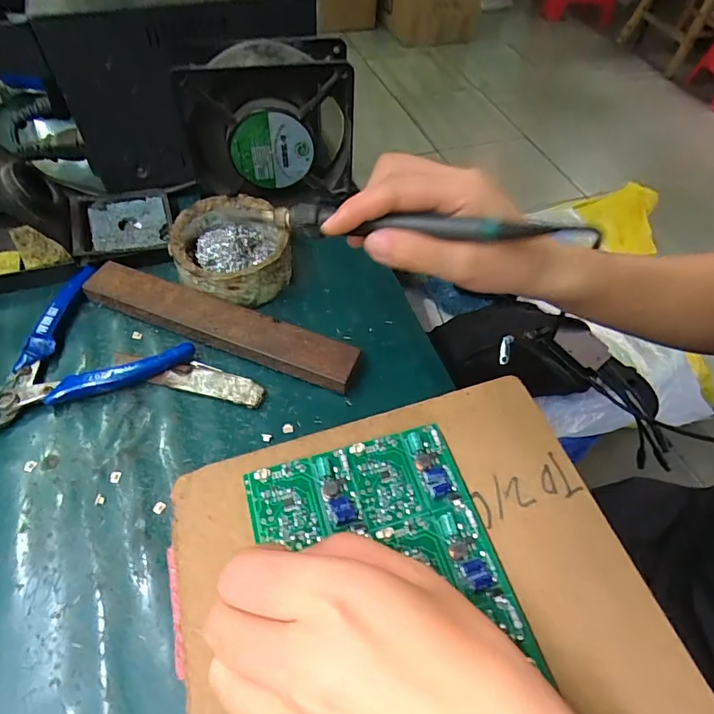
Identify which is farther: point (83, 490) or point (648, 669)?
point (83, 490)

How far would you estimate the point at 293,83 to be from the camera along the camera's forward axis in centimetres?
32.5

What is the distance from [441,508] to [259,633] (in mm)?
113

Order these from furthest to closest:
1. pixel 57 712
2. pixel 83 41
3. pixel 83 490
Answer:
pixel 83 41, pixel 83 490, pixel 57 712

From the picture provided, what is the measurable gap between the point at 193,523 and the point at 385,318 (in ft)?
0.603

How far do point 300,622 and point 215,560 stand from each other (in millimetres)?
98

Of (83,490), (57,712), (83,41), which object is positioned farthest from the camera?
(83,41)

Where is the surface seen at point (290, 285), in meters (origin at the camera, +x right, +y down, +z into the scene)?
(-0.050, -0.053, 0.353)

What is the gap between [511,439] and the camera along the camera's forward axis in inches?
10.68

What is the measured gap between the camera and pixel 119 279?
0.334 meters

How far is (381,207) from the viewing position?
0.852ft

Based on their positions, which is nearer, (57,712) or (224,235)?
(57,712)

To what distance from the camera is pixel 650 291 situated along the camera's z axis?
306 mm

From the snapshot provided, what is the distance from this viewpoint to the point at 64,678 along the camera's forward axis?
0.696 ft

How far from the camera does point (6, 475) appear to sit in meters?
0.263

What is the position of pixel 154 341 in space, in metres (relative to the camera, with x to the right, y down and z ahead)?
(-0.138, -0.010, 0.323)

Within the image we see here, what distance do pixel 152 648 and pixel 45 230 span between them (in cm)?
27.2

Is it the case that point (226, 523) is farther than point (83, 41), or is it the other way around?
point (83, 41)

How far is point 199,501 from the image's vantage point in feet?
0.800

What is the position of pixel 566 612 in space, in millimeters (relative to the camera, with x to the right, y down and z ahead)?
(97, 119, 221)

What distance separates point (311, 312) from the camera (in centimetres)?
34.4

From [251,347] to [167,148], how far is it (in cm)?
20.4

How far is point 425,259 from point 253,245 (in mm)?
161
